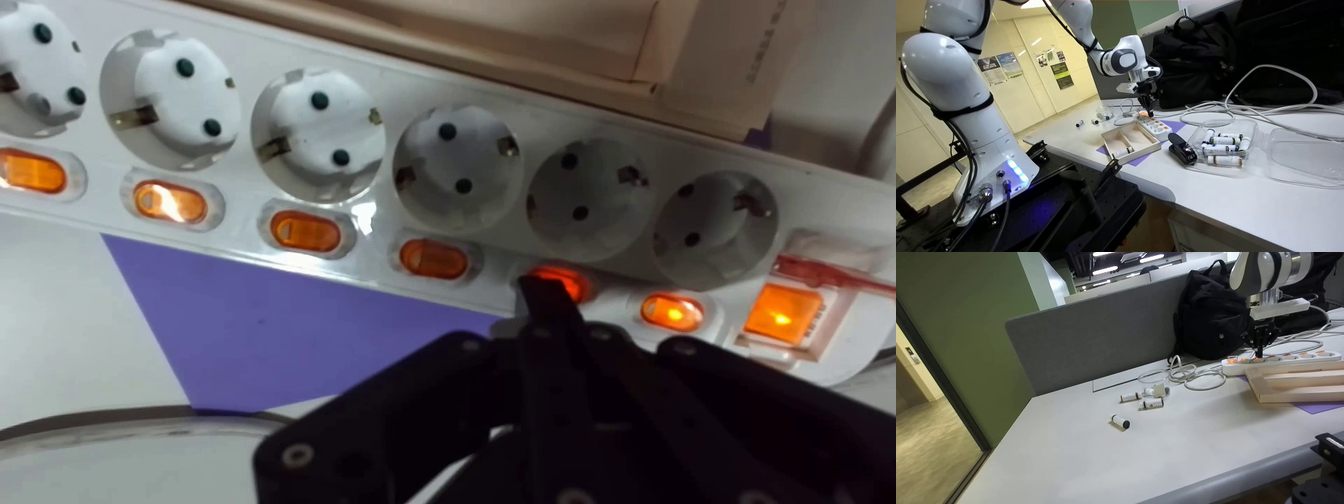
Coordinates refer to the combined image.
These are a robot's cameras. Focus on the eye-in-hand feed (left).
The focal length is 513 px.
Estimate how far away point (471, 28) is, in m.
0.17
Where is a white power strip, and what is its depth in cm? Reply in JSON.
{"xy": [382, 226], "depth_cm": 16.5}
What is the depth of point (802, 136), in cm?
19.4
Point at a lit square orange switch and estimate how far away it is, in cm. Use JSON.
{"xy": [784, 314], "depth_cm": 17.7}
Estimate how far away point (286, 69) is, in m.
0.14
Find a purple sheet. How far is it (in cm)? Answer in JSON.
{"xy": [295, 336], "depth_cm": 22.1}
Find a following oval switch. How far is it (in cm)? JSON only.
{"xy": [569, 282], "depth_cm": 17.0}
